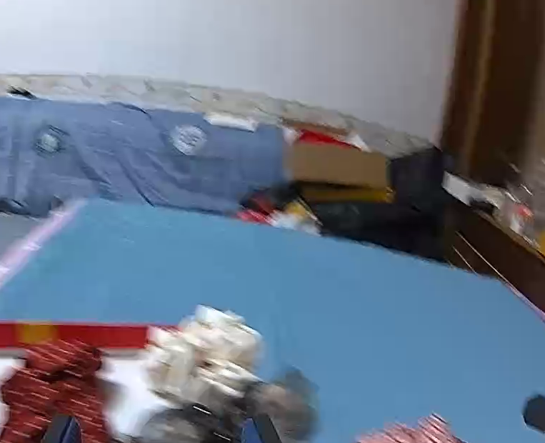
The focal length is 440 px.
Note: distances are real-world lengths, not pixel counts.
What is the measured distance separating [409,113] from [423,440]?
1.94 metres

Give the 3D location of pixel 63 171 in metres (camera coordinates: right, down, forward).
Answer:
(-0.818, -0.227, 1.613)

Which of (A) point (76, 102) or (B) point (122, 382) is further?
(A) point (76, 102)

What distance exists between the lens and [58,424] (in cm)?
9.3

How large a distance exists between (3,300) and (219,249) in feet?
1.04

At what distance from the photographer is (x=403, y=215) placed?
153.2 centimetres

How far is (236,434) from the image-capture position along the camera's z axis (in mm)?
218

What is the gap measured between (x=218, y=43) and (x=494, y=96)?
1166mm

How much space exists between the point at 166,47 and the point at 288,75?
0.55 meters

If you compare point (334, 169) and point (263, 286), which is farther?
point (334, 169)

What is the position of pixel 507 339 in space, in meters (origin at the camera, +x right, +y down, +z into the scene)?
(0.366, 0.151, 0.582)

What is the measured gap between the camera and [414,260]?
0.81 m

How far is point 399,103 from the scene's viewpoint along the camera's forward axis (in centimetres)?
198.6

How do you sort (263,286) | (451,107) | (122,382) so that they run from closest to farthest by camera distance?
1. (122,382)
2. (263,286)
3. (451,107)

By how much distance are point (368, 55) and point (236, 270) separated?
1.68 meters

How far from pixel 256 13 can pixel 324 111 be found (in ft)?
1.75

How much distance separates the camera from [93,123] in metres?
1.69

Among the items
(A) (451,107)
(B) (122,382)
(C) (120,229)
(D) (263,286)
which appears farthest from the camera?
(A) (451,107)

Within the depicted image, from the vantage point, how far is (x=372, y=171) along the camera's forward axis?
1.52 metres

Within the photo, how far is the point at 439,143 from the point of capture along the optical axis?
1759 mm

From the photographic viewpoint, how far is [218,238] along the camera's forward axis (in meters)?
0.65

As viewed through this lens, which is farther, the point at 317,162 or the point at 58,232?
the point at 317,162

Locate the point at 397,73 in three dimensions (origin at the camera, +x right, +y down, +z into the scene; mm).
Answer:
(614, -709, 1947)
